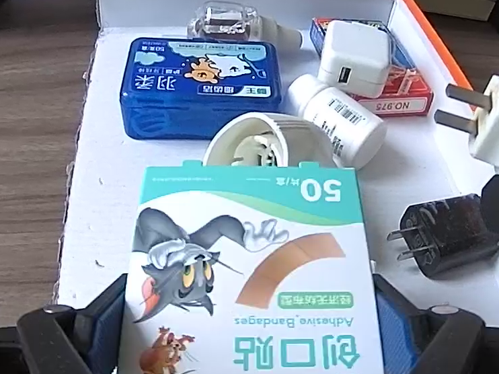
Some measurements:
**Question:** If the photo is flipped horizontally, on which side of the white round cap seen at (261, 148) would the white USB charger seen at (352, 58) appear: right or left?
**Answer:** left

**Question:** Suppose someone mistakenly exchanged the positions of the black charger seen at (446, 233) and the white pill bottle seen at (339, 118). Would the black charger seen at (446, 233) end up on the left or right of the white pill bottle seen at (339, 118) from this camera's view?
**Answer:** left

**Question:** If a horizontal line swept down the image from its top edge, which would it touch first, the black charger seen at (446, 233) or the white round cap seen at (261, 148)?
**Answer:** the white round cap

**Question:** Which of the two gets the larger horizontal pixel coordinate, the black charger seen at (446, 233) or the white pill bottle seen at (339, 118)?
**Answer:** the black charger

